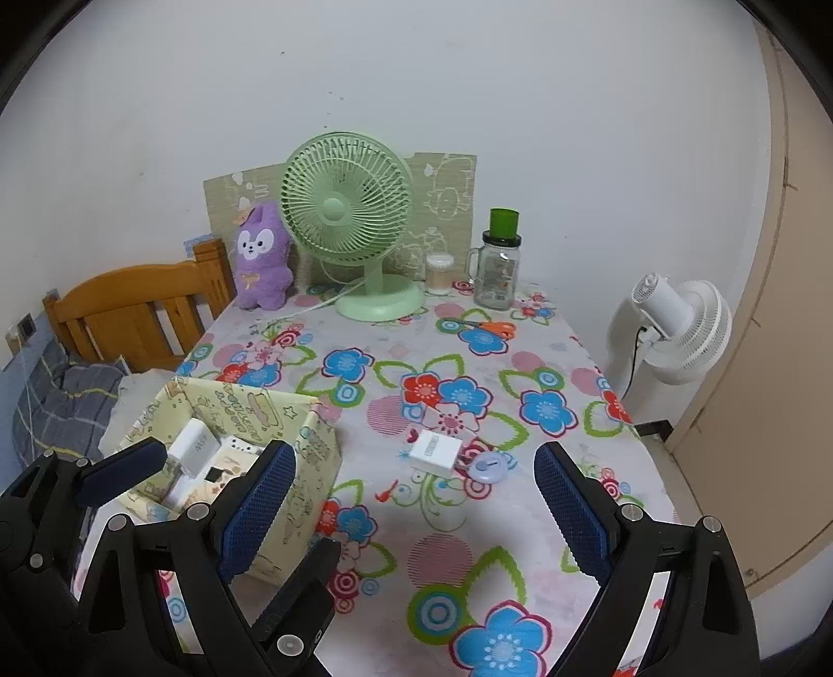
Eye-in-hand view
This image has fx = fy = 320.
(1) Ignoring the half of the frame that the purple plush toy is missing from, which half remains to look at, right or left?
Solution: Left.
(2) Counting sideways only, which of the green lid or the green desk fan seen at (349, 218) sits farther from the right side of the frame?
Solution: The green desk fan.
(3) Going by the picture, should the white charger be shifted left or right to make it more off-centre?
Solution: Left.
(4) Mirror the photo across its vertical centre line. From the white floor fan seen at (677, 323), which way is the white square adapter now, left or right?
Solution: Right.
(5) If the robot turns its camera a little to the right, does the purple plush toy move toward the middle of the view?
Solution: No.
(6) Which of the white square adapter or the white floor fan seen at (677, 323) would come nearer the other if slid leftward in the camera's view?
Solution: The white floor fan.
